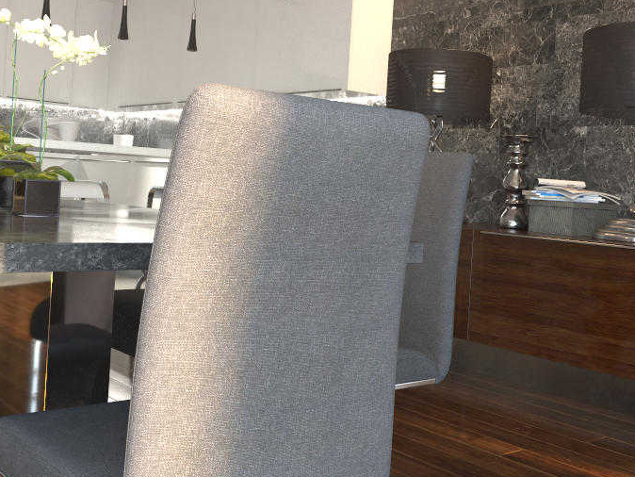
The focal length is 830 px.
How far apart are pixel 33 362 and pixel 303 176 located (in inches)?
33.0

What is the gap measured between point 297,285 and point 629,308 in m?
2.60

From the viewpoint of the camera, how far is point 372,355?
3.74 ft

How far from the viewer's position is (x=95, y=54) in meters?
2.05

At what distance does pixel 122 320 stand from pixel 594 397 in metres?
2.07

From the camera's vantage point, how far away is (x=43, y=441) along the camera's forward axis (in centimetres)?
117

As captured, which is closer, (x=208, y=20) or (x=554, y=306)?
(x=554, y=306)

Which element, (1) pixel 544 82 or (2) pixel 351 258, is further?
(1) pixel 544 82

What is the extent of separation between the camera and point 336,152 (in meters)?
1.01

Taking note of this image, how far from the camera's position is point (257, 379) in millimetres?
1023

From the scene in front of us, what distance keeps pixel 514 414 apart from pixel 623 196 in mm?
1423

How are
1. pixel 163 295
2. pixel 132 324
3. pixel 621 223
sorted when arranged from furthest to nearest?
pixel 621 223
pixel 132 324
pixel 163 295

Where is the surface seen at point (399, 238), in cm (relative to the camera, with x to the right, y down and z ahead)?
(11, 0, 113)

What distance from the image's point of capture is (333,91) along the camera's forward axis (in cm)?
539

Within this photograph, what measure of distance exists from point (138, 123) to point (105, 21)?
1034 mm

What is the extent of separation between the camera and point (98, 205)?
98.8 inches

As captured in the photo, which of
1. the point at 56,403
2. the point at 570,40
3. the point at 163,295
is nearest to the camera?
the point at 163,295

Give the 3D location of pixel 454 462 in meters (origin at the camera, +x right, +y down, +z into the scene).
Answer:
(0.44, 0.71, 2.67)

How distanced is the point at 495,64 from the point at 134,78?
4024 mm

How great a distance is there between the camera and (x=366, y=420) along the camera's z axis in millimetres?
1147

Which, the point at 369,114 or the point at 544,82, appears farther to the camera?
the point at 544,82

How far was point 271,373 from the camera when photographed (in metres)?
1.03

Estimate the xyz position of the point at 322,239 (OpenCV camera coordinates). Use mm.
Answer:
(7, 1, 1039)
